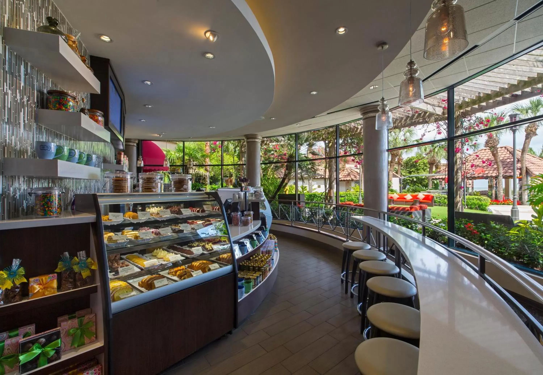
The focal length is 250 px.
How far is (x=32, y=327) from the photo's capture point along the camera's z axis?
1.54 metres

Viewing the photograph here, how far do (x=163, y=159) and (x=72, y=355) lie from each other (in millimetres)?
9299

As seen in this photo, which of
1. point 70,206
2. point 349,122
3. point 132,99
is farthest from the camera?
point 349,122

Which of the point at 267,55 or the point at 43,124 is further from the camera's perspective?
the point at 267,55

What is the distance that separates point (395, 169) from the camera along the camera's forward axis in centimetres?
596

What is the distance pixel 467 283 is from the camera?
1454 mm

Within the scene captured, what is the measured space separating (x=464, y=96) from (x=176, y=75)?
494cm

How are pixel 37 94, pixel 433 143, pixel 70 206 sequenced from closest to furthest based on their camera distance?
1. pixel 37 94
2. pixel 70 206
3. pixel 433 143

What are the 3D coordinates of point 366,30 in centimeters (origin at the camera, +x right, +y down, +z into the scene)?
(100, -165, 259)

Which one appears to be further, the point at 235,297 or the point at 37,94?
the point at 235,297

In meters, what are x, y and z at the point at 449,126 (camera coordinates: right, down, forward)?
(3.34, -1.15, 4.62)

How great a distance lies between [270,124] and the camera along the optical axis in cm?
671

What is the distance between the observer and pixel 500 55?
3619mm

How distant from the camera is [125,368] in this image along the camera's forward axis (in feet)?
5.59

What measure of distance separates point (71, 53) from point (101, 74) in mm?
1235

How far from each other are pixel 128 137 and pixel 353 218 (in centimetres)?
738

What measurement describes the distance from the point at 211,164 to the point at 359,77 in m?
7.54

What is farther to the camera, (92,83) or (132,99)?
(132,99)

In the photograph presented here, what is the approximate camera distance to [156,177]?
2326mm

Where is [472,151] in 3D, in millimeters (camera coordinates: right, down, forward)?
(3572, -640, 4387)

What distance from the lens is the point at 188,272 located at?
2.22 m

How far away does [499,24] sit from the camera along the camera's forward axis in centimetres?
301

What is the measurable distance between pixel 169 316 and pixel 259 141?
724 cm
